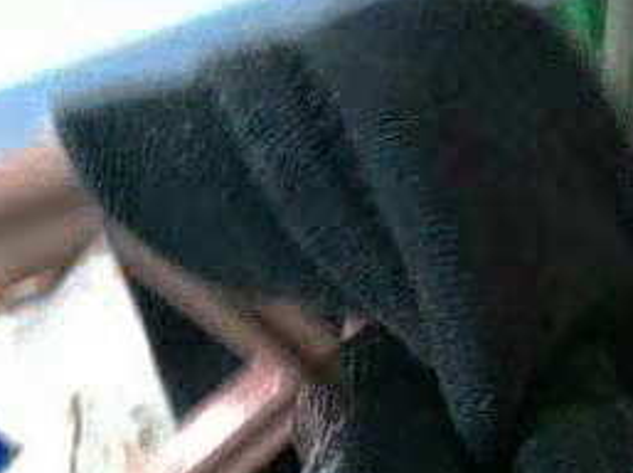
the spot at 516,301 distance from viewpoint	7.5 cm
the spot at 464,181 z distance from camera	7.5 cm
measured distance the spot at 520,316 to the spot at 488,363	0.6 cm
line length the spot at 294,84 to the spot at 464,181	1.6 cm
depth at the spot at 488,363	7.1 cm
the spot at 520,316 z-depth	7.4 cm
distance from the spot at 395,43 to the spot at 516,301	2.3 cm
